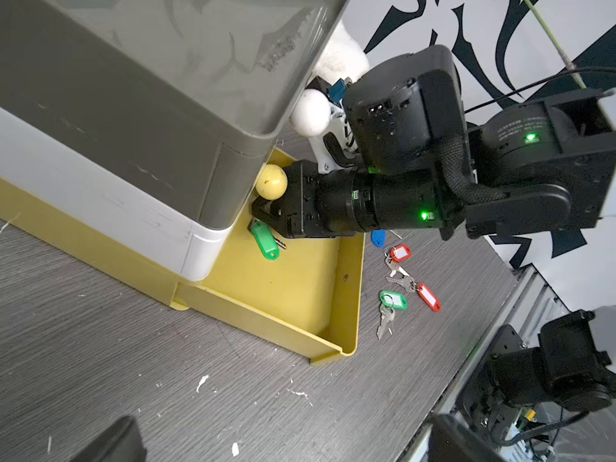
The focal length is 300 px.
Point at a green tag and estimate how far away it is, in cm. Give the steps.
Pixel: (264, 240)
Endpoints: (254, 219), (275, 259)
Apparent size = √((275 − 254)² + (259 − 219)²) = 45 px
Real size ≈ 5.2 cm
Distance = focal length × real size ÷ apparent size = 300 × 5.2 ÷ 45 = 34.7 cm
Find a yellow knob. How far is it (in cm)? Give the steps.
Pixel: (270, 182)
Endpoints: (264, 198), (280, 167)
Apparent size = √((280 − 264)² + (198 − 167)²) = 35 px
Real size ≈ 2.9 cm
Distance = focal length × real size ÷ apparent size = 300 × 2.9 ÷ 35 = 24.9 cm
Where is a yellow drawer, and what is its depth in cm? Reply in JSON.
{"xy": [288, 291], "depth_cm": 35.8}
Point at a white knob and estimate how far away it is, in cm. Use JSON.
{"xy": [309, 118], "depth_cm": 22.7}
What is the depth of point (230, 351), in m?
0.302
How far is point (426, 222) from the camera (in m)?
0.234
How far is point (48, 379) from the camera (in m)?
0.233
